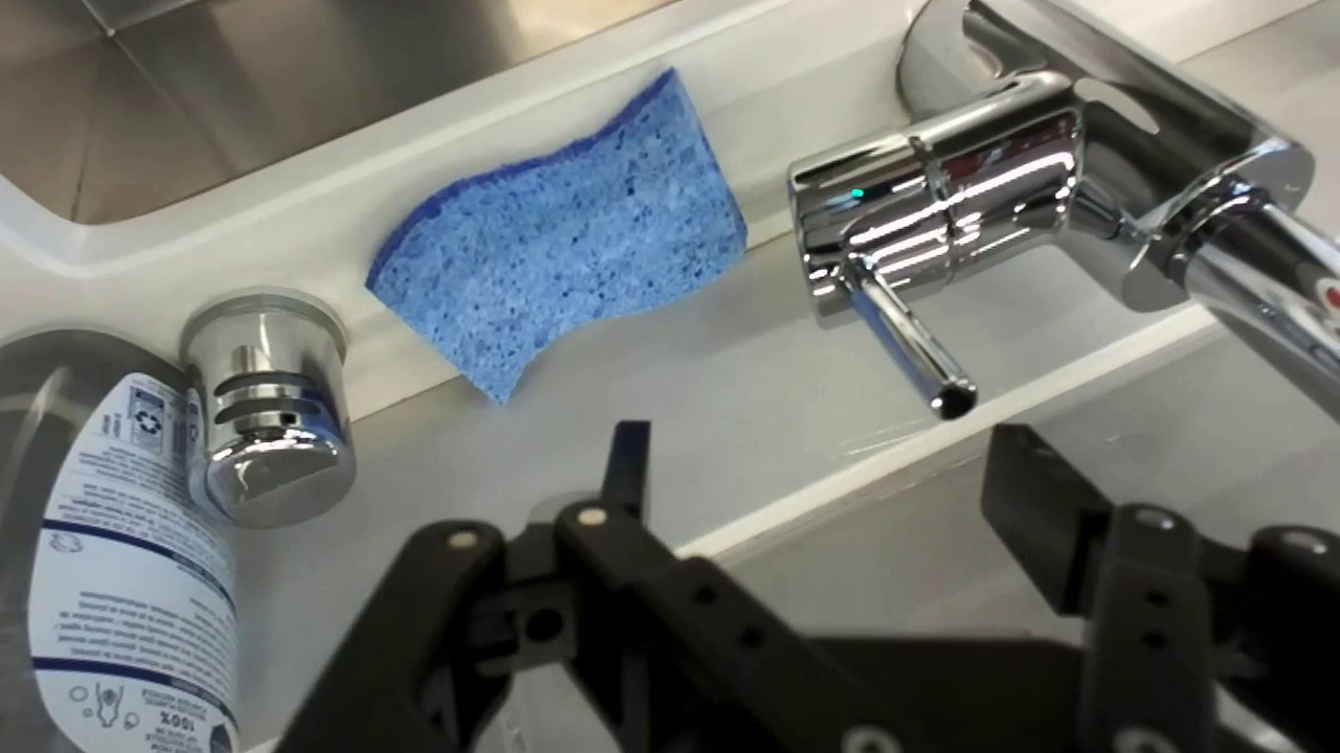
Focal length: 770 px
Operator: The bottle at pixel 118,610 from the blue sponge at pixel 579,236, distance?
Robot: Approx. 150 millimeters
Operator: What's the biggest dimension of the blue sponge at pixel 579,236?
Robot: Approx. 104 millimeters
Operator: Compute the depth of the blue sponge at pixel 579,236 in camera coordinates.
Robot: Approx. 239 millimeters
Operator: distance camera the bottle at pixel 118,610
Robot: Approx. 170 millimeters
